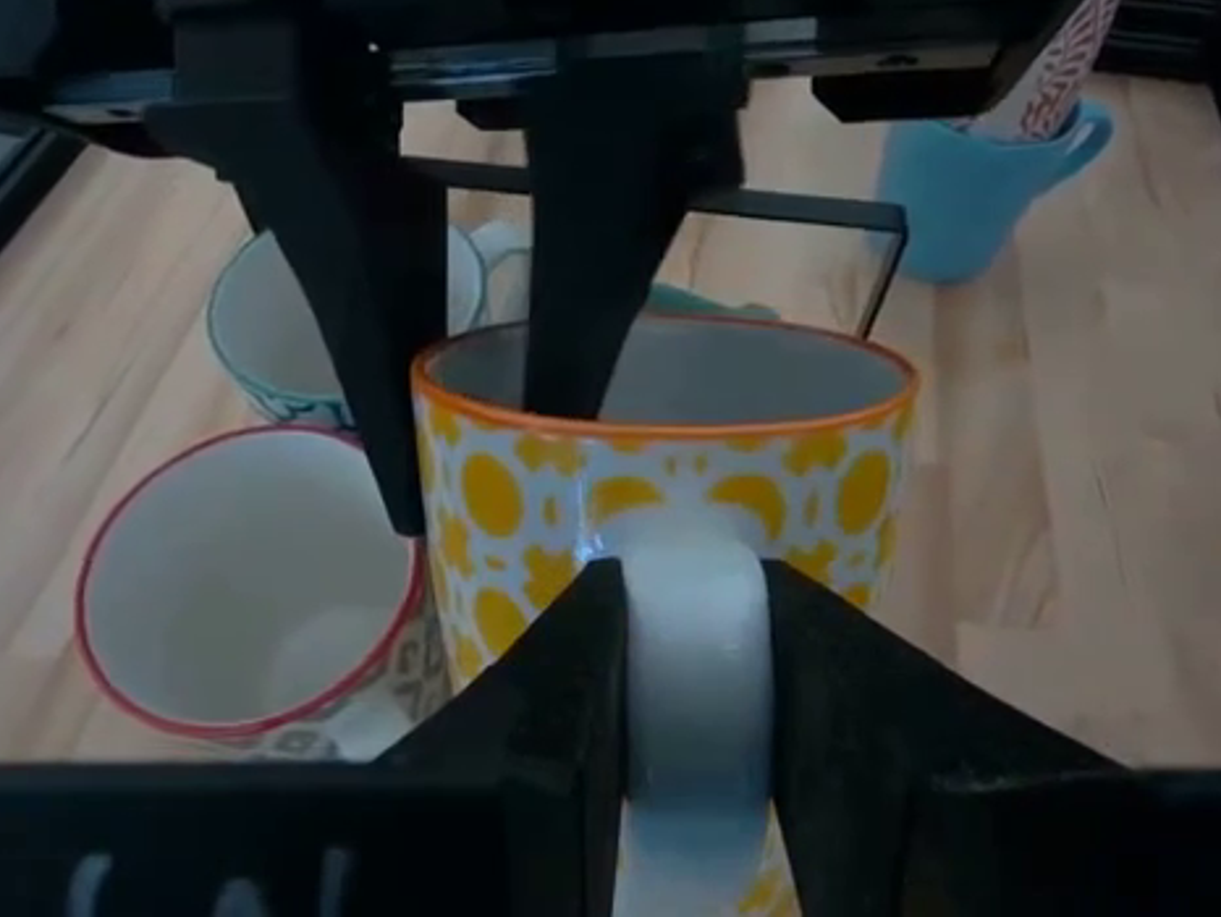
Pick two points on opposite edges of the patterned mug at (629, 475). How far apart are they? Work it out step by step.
True size ≈ 7.6 cm
Opposite edges: (427, 517), (910, 419)
Size in pixels = √((910 − 427)² + (517 − 419)²) = 493 px
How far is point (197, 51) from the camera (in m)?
0.13
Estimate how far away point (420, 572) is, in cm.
21.1
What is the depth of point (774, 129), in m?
0.55
